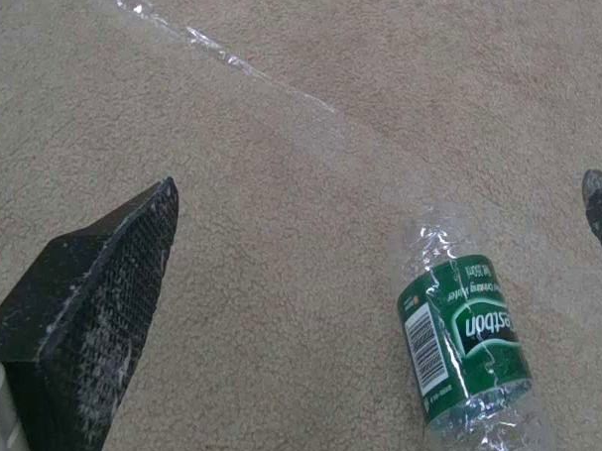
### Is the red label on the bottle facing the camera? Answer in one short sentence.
The label facing the camera is green, not red.

### Camera distance of the bottle located at (466, 343) in centimetres? No need to be exact. Answer in JSON.
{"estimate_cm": 24}

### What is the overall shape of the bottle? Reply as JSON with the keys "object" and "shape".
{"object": "bottle", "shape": "cylindrical"}

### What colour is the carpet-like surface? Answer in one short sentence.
The surface is beige-brown.

